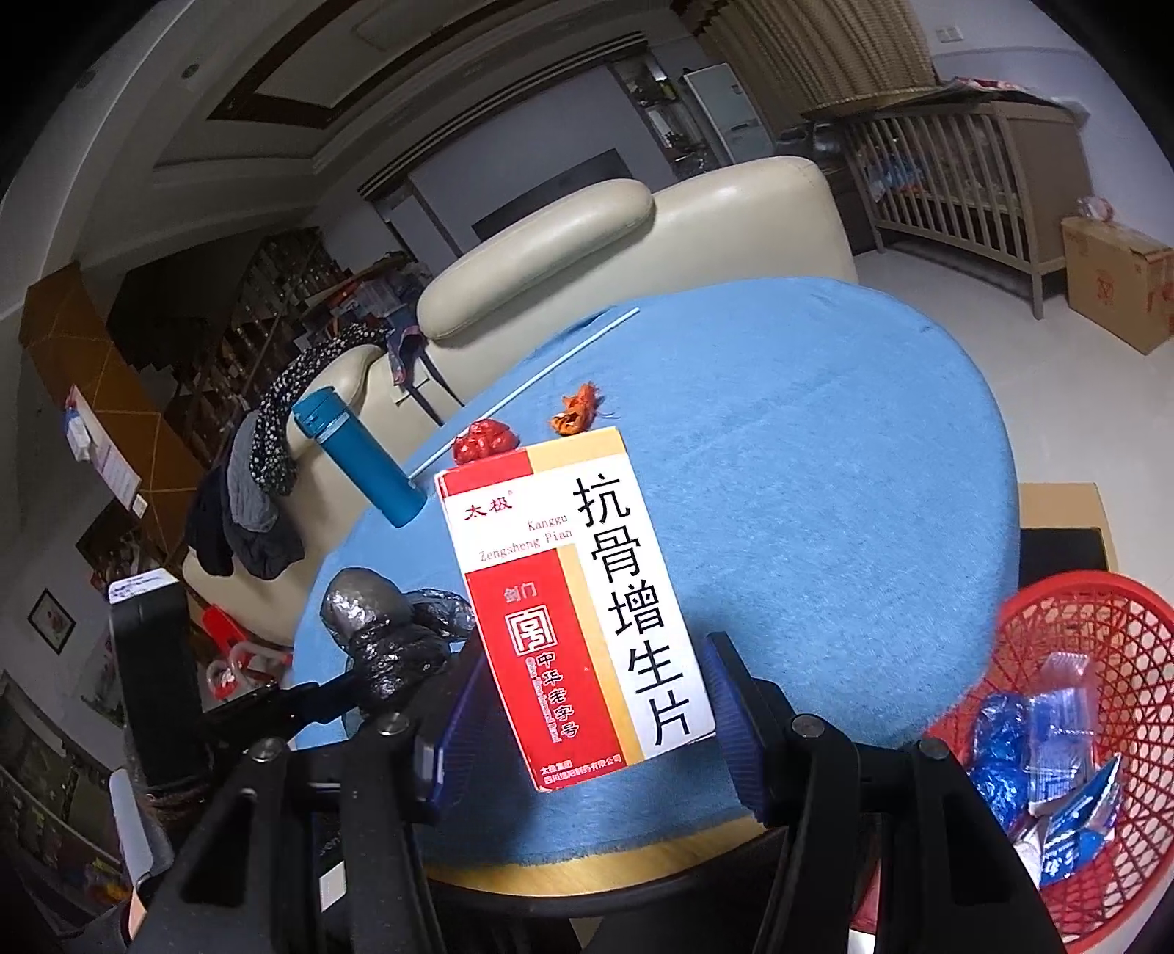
When the blue flask and the cardboard box near [588, 650] are compared by distance to the camera, the closer is the cardboard box.
The actual distance between the cardboard box near [588, 650] and the blue flask near [323, 415] is close to 21 in.
